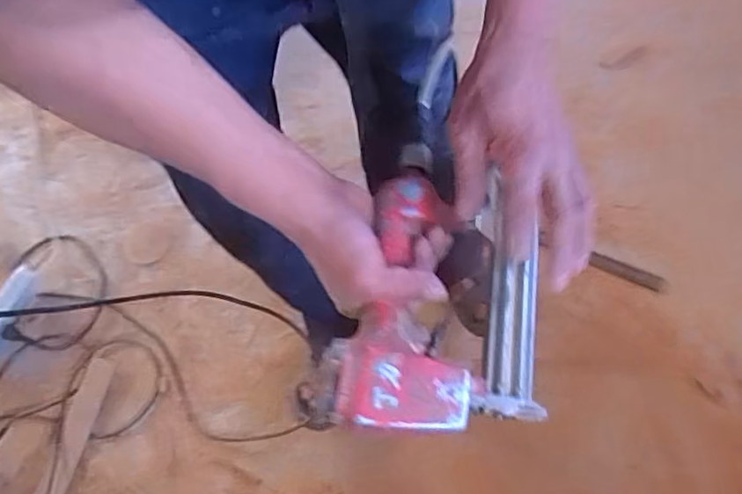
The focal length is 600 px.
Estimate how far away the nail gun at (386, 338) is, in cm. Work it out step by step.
Edges: (415, 172), (415, 432)
Actual span ≈ 20.8 cm
Span in pixels = 432 − 172 = 260 px
Depth = focal length × actual span ÷ span in pixels = 600 × 20.8 ÷ 260 = 48.0 cm
